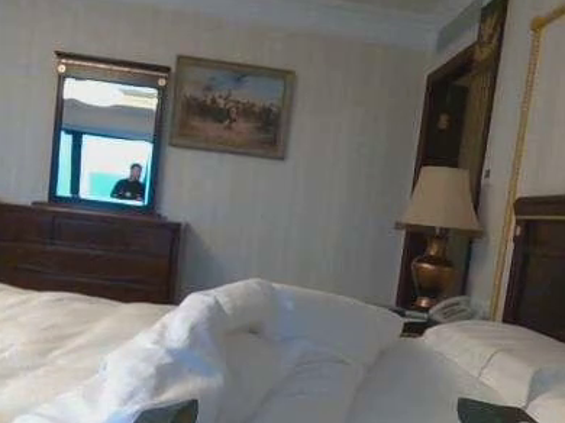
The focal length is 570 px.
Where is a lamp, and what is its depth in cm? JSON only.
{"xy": [438, 207], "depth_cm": 261.7}
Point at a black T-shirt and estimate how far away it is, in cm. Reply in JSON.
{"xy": [126, 189], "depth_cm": 375.8}
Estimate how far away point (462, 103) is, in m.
3.633
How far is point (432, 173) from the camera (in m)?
2.715
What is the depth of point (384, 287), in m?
4.038
